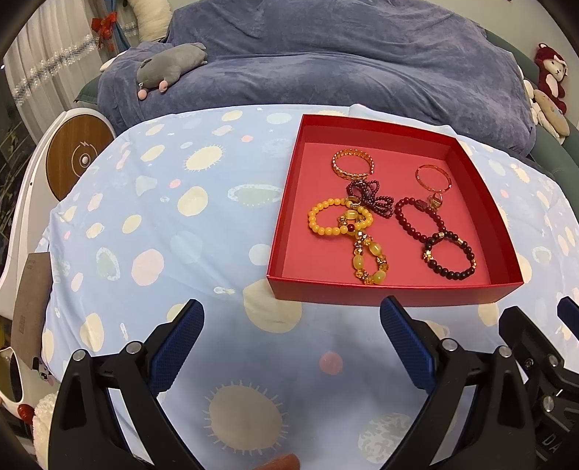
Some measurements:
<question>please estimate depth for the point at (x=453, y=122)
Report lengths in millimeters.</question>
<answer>651 millimeters</answer>
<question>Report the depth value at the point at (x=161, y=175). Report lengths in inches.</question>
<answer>12.1 inches</answer>
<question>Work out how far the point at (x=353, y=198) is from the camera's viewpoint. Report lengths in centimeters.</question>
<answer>24.0 centimeters</answer>
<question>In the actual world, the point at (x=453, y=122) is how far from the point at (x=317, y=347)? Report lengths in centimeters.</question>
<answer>97.1 centimeters</answer>
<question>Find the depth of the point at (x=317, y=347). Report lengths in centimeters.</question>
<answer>16.6 centimeters</answer>
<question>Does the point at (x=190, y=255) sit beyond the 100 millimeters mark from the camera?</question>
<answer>yep</answer>
